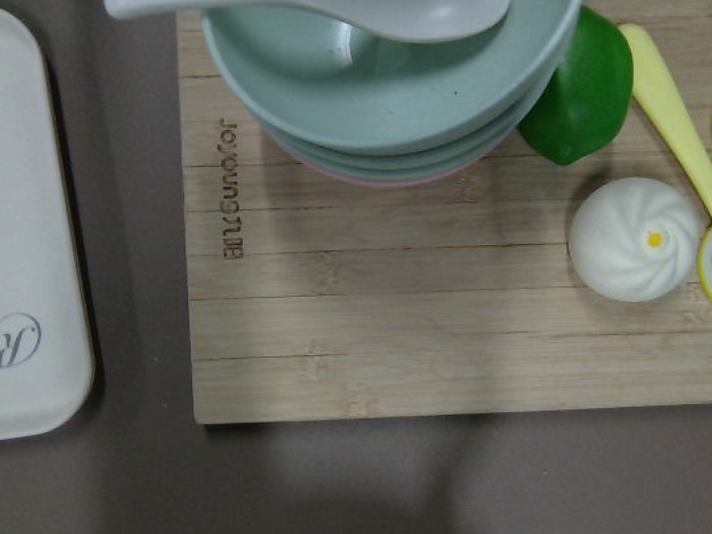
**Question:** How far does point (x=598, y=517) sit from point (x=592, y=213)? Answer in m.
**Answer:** 0.168m

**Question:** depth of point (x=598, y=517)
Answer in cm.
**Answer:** 32.6cm

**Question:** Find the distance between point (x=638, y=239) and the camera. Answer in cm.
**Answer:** 27.3cm

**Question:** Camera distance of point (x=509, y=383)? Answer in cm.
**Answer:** 31.2cm

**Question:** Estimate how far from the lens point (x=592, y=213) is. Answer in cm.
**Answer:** 28.6cm

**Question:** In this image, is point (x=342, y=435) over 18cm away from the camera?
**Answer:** yep

